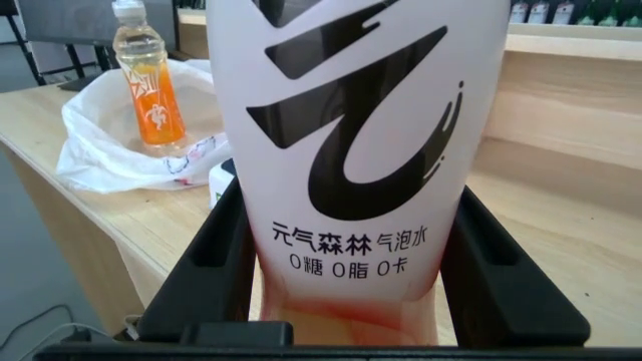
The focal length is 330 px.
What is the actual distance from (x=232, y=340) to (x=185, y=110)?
634 millimetres

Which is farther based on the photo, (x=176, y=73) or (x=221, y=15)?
(x=176, y=73)

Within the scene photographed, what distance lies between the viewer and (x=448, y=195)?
0.08m

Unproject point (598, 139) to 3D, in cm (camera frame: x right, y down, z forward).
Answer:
(40.4, -5.9, 47.2)

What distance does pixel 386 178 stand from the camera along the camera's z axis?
7.0cm

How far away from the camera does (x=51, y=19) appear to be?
0.87 metres

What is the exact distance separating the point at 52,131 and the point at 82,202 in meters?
0.31

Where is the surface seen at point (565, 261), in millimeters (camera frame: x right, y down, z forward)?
(248, 81, 329)

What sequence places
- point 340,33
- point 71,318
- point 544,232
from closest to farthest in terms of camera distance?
point 340,33 < point 544,232 < point 71,318

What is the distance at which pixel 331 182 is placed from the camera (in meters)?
0.07

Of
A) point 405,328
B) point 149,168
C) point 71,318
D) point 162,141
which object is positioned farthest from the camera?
point 71,318

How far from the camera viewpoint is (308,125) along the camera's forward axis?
65mm

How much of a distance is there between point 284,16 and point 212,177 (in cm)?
34.8

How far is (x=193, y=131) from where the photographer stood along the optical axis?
616 mm

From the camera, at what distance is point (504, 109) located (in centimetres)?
52.9

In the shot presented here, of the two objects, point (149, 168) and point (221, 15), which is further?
point (149, 168)

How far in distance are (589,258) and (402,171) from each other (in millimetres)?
376

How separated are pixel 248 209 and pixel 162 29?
892 mm

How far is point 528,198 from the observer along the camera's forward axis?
41.9cm

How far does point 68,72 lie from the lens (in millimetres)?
1077

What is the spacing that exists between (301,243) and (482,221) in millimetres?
51

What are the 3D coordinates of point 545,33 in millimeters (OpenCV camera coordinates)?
(271, -178, 392)

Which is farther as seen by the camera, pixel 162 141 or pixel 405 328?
pixel 162 141
